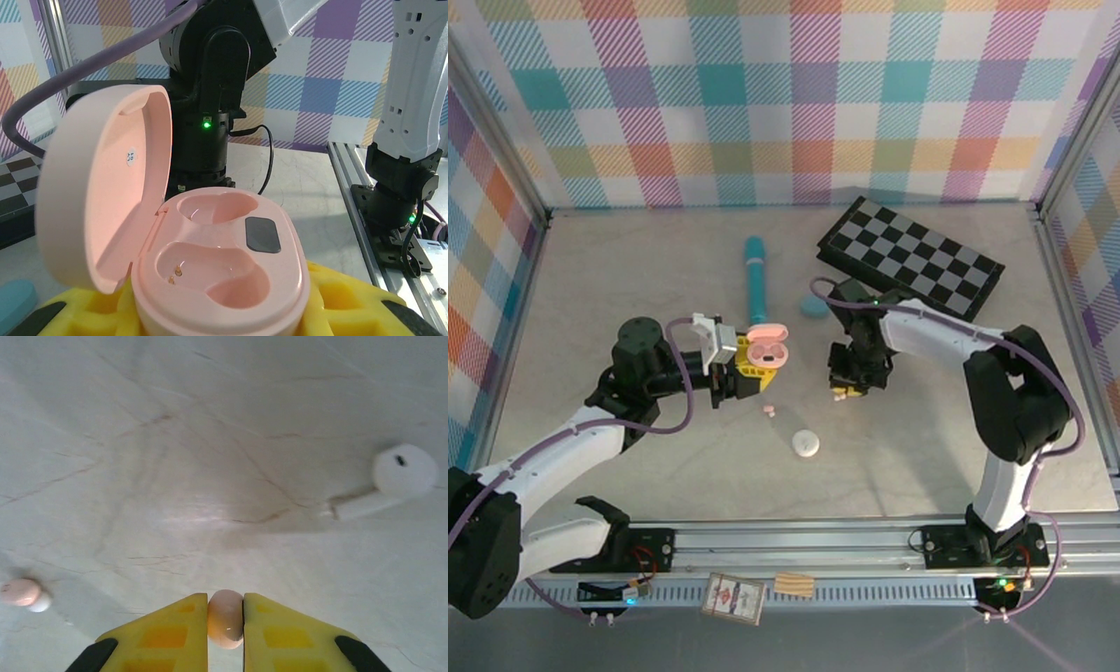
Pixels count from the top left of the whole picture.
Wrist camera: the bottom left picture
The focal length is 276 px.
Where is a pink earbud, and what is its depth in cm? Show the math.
Pixel: (225, 613)
Opposite edges: (224, 647), (225, 589)
Size in pixels = √((225 - 224)² + (647 - 589)²) = 58 px
True size ≈ 1.8 cm
Distance = focal length · true size / size in pixels = 276 · 1.8 / 58 = 8.6 cm
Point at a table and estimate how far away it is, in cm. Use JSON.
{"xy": [210, 441], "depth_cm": 9.8}
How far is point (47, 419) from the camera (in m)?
0.11
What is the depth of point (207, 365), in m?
0.09
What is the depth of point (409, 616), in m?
0.12
